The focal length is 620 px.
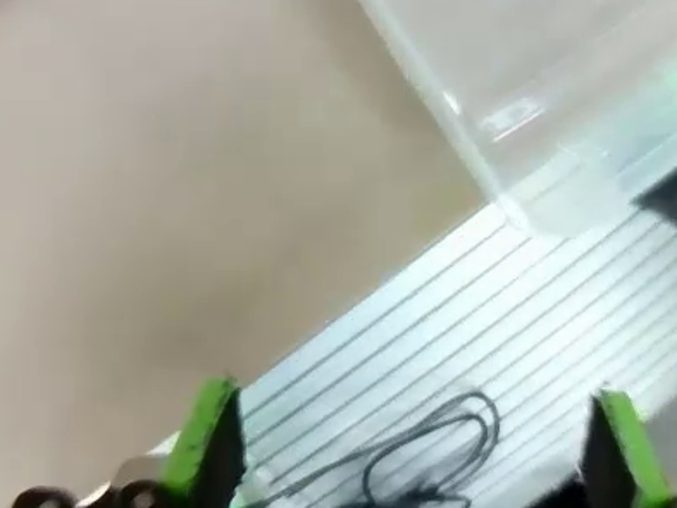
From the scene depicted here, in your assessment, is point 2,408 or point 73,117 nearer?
point 73,117

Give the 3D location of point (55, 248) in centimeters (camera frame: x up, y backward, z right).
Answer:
(0.3, -38.2, -18.6)

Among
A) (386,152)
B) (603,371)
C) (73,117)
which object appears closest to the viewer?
(73,117)

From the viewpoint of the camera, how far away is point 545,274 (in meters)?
0.63

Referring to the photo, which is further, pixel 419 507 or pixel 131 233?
pixel 419 507

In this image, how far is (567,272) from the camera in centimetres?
63.6

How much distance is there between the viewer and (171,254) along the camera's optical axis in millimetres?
399

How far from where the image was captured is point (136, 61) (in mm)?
349

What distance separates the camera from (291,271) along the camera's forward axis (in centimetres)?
42.1

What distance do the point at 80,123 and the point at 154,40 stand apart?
6.8 centimetres

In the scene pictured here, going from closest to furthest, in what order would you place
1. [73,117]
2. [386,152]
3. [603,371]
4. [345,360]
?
[73,117], [386,152], [345,360], [603,371]

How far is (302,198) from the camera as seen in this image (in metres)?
0.40

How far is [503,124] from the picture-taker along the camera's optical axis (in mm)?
407

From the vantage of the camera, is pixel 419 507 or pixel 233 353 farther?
pixel 419 507

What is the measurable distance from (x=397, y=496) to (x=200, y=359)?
0.39m

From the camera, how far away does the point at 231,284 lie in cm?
41.5

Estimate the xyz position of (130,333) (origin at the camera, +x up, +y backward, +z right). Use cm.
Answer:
(-5.5, -41.4, -14.4)

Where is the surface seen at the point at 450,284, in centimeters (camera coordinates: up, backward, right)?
(-3.1, -61.4, 11.1)

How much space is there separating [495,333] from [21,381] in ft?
1.52

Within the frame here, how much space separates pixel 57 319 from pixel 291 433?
31.5 centimetres

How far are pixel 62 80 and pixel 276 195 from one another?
0.15 m

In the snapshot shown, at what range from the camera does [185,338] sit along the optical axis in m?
0.42

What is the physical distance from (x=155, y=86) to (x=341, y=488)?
1.656 feet
